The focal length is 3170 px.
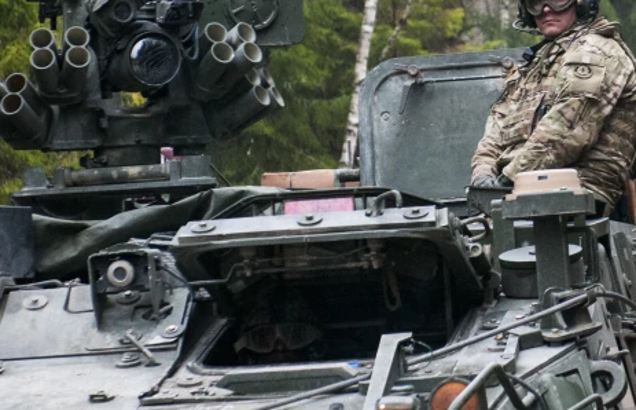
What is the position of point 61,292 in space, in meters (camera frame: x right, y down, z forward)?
(-1.13, 0.38, 13.97)

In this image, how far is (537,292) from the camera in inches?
496

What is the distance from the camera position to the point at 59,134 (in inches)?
691

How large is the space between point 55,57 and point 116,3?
655 millimetres

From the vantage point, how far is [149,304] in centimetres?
1347

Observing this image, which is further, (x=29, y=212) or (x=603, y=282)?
(x=29, y=212)

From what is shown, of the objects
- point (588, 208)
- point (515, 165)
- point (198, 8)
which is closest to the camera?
point (588, 208)

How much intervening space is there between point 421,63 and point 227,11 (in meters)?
1.46

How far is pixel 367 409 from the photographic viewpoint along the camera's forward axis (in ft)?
34.7

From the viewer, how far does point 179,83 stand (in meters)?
17.9

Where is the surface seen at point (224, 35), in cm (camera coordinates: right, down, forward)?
(-52, -95, 1780)

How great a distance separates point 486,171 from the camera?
1600 cm

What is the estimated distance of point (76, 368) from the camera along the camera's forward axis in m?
12.9

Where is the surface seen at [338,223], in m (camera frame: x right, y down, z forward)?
(0.08, 0.07, 12.17)

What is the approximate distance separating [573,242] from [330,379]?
4.65ft

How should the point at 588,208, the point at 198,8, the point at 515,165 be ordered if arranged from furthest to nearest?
1. the point at 198,8
2. the point at 515,165
3. the point at 588,208

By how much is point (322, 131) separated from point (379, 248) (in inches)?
1029

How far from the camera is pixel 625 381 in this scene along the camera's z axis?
35.6 feet

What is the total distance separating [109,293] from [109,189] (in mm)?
3454

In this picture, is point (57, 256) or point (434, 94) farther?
point (434, 94)

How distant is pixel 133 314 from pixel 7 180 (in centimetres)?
1518

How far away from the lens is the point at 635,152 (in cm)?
1603
